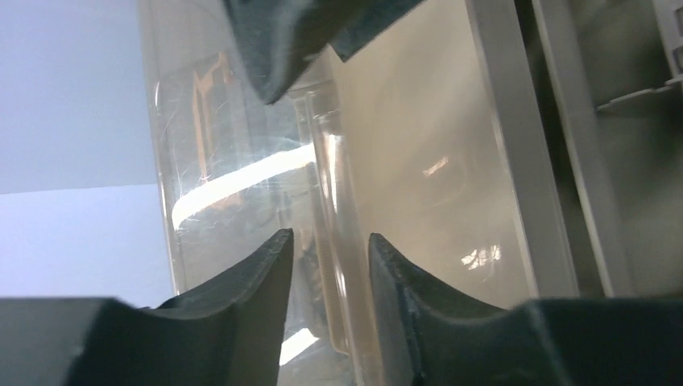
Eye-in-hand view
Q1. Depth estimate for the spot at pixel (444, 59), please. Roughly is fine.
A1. Approx. 25 cm.

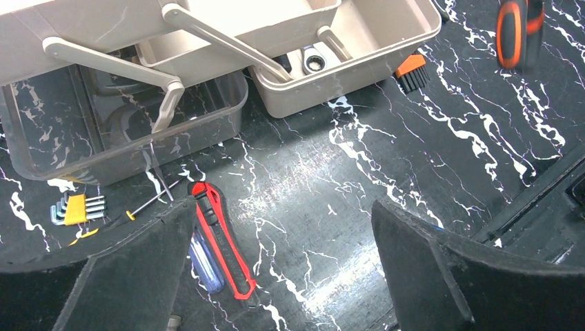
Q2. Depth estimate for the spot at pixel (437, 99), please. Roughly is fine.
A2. Approx. 42 cm.

